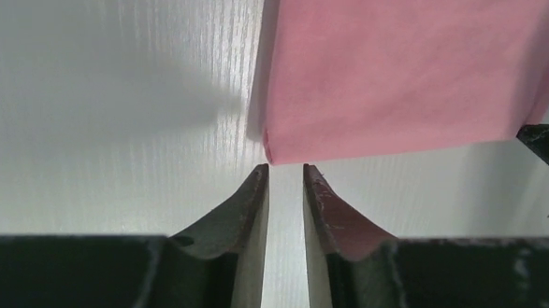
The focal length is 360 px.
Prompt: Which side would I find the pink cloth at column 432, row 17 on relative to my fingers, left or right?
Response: That's right.

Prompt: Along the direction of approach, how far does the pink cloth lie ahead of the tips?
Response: Approx. 8.2 cm.

